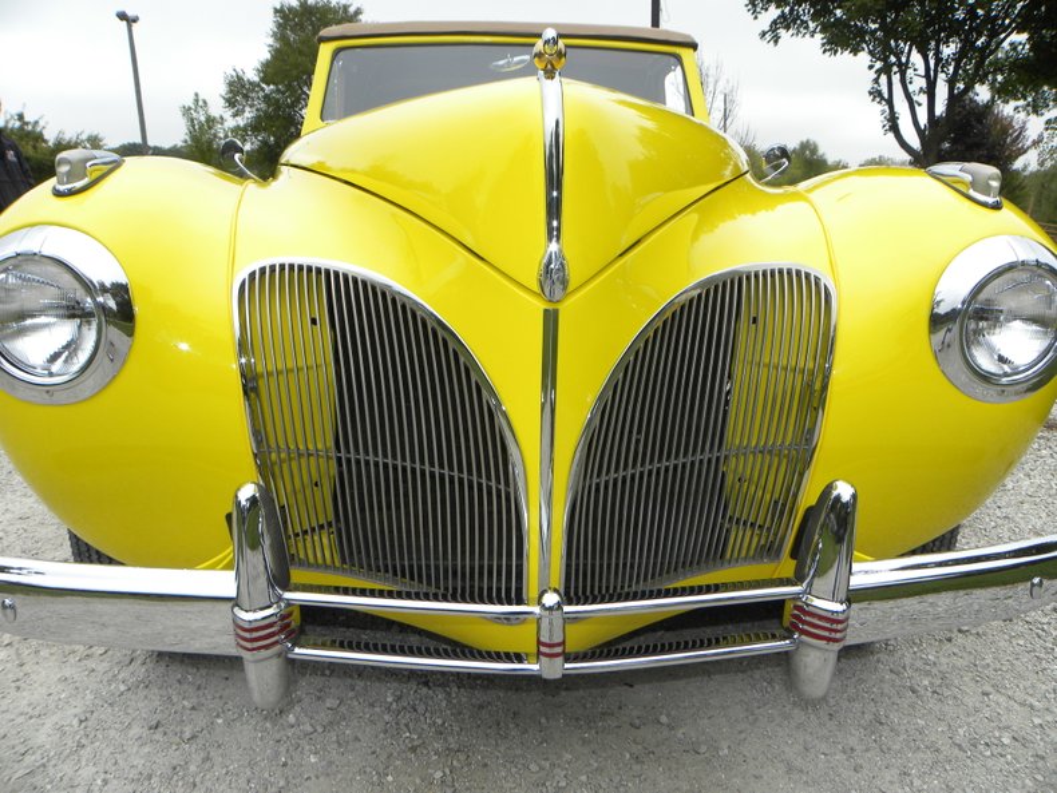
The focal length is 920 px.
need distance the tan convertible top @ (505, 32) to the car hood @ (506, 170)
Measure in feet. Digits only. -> 5.1
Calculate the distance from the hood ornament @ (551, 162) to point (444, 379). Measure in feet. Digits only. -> 1.2
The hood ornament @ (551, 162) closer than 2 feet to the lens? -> No.
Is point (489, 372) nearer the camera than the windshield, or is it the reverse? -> point (489, 372)
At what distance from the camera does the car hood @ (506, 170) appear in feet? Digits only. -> 4.8
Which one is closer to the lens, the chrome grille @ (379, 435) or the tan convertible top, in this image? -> chrome grille
